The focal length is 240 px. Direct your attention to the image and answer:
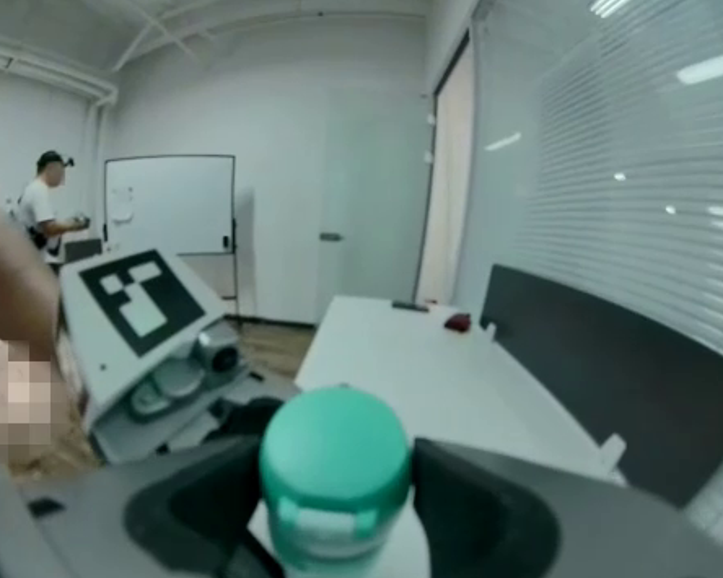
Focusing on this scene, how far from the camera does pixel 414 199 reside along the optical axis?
215.1 centimetres

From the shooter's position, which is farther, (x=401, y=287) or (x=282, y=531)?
(x=401, y=287)

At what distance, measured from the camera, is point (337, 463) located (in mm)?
67

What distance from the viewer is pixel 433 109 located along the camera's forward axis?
197.7 centimetres

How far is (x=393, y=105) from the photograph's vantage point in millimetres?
1981

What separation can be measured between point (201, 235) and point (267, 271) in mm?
772

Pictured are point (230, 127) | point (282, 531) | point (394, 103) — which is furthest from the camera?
point (230, 127)

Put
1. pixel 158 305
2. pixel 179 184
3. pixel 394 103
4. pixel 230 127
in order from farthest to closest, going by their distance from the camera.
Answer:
1. pixel 230 127
2. pixel 394 103
3. pixel 179 184
4. pixel 158 305

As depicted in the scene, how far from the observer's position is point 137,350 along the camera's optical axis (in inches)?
3.09

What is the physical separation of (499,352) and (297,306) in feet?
7.13

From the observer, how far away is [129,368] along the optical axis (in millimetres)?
72

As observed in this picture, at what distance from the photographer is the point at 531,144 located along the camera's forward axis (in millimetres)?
695

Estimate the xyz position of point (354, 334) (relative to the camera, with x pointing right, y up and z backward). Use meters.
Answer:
(-0.022, -0.142, -0.752)

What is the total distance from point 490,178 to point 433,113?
149.5cm

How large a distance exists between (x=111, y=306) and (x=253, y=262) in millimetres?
2639

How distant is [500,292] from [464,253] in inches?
17.88

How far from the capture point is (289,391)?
15.5 cm

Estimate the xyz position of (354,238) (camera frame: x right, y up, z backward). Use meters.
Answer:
(-0.063, 0.465, -2.245)

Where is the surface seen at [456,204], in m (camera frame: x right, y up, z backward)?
(0.933, 0.836, -2.328)

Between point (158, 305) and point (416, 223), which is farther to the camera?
point (416, 223)

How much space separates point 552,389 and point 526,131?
822mm

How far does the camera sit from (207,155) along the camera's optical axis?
1857mm

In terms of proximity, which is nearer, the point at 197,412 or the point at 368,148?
the point at 197,412
